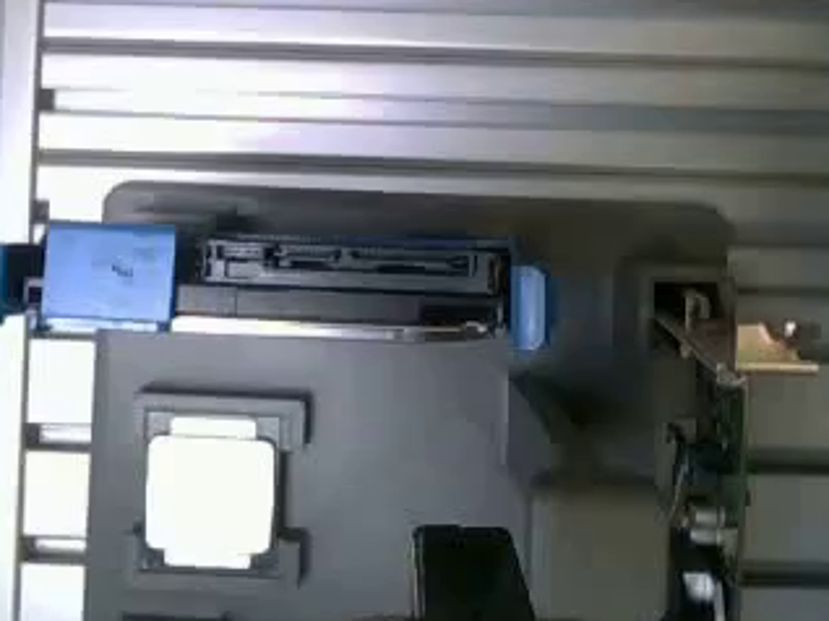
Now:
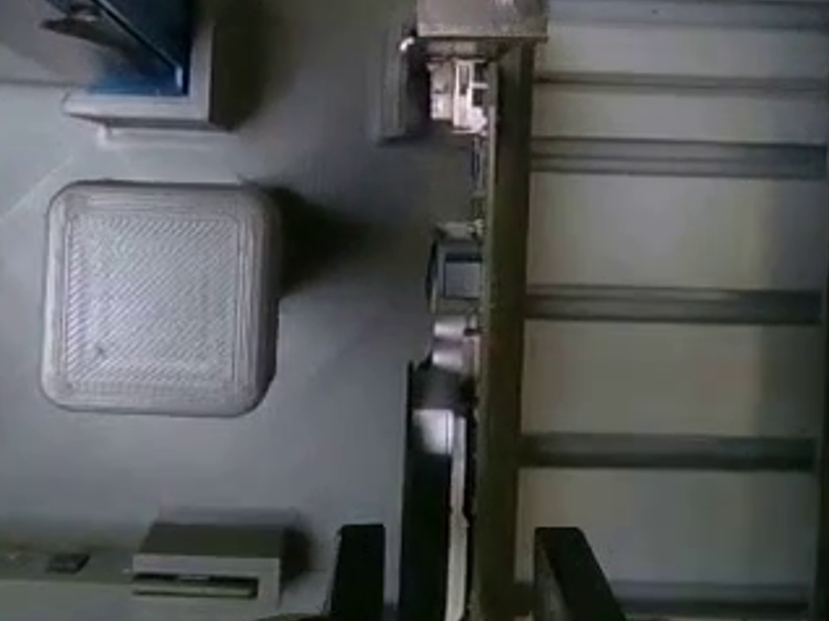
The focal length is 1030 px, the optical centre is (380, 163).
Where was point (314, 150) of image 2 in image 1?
[568, 349]
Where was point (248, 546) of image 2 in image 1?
out of view
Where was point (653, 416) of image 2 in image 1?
[816, 547]
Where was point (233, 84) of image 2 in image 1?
hidden
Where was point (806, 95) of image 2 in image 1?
out of view
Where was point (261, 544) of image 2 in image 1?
out of view
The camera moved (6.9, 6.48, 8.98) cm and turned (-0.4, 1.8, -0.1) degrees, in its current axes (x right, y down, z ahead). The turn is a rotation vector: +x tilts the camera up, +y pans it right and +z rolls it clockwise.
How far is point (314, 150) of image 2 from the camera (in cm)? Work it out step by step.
In image 1: (568, 349)
Lens distortion: small
Without the rotation = (568, 349) rotated by (0.4, -1.8, 0.1) degrees = (534, 341)
Parallax in x = 534 - 314 = 220 px
Pixels from centre = 534 - 380 = 154 px
Depth = (focal length × move right - pixels from centre × move ahead) / parallax = (1030 × 6.9 - 154 × 8.98) / 220 = (7107 - 1382.92) / 220 = 5724.08 / 220 = 26.0 cm
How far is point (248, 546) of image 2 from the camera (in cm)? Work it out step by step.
In image 1: out of view, so can't triangulate
Depth by eye ≈ 25.1 cm
